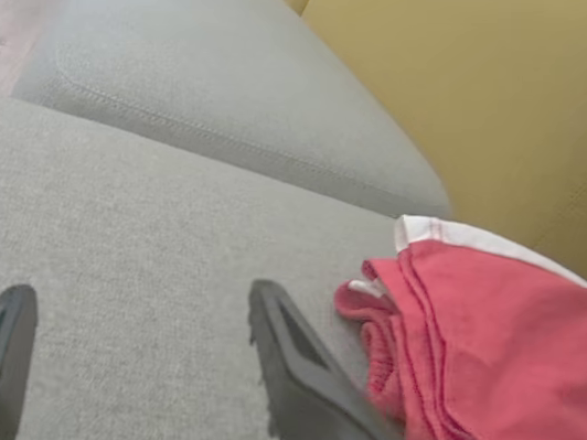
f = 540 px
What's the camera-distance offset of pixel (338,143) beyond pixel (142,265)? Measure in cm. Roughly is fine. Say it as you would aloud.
Forty-two centimetres

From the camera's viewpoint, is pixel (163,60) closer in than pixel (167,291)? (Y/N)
N

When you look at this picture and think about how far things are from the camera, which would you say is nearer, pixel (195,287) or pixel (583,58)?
Pixel (195,287)

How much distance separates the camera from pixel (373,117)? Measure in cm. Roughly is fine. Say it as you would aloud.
Eighty-four centimetres

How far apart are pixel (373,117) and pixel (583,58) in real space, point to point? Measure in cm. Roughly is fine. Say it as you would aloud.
Twenty-four centimetres

